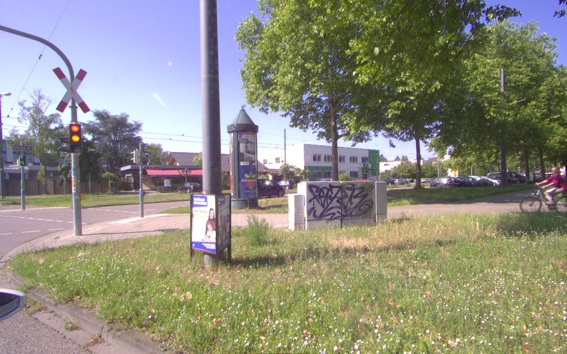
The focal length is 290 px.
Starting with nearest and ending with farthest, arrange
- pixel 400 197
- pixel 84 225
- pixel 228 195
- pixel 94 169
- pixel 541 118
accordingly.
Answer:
pixel 228 195, pixel 84 225, pixel 400 197, pixel 541 118, pixel 94 169

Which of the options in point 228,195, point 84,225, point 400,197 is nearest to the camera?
point 228,195

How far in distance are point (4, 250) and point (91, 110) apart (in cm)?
409

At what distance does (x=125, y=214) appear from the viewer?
14286 millimetres

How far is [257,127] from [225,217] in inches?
451

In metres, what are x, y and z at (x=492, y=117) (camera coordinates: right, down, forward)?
(15.52, -4.64, 21.55)

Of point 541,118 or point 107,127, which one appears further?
point 107,127

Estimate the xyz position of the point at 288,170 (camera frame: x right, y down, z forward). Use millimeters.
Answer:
(794, -2132, 51954)

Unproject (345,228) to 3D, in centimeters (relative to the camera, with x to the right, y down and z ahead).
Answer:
(160, 115, 750)

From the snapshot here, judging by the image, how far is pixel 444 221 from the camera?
28.4ft

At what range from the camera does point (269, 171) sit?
204 feet

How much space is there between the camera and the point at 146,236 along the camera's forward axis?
23.5ft

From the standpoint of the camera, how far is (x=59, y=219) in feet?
39.8

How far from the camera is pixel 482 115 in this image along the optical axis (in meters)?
24.3

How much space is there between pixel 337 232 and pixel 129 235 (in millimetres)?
5900

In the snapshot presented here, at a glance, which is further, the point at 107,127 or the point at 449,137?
the point at 107,127

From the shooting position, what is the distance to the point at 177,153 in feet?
195

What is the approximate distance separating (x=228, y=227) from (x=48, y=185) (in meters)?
47.5

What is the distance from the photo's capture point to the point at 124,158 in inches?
2769

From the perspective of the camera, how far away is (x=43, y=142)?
3894 centimetres

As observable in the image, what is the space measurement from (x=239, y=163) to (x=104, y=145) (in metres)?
63.5

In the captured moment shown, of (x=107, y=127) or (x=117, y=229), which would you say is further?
(x=107, y=127)

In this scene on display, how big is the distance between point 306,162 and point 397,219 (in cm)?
5717
